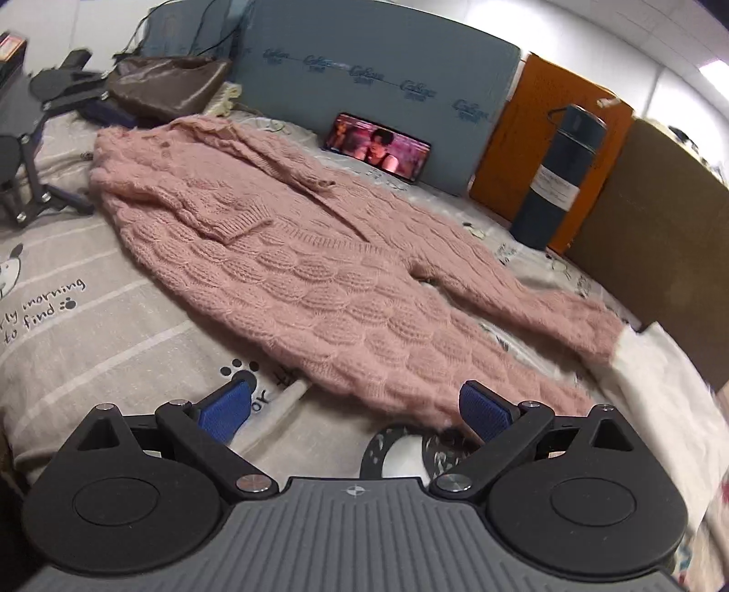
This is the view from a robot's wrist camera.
[request] Say the depth of the point at 325,242.
Options: 51.6 centimetres | 24.6 centimetres | 35.7 centimetres
[reply] 24.6 centimetres
[request] Find the distance between the point at 259,308 and the camera.
Options: 32.9 centimetres | 17.8 centimetres | 9.6 centimetres
[reply] 17.8 centimetres
[request] farther from camera: the point at 144,404 or the point at 468,136?
Options: the point at 144,404 | the point at 468,136
[reply] the point at 468,136
[request] Depth of the point at 345,205 from the viewer?
Options: 31.3 centimetres | 60.1 centimetres
[reply] 31.3 centimetres
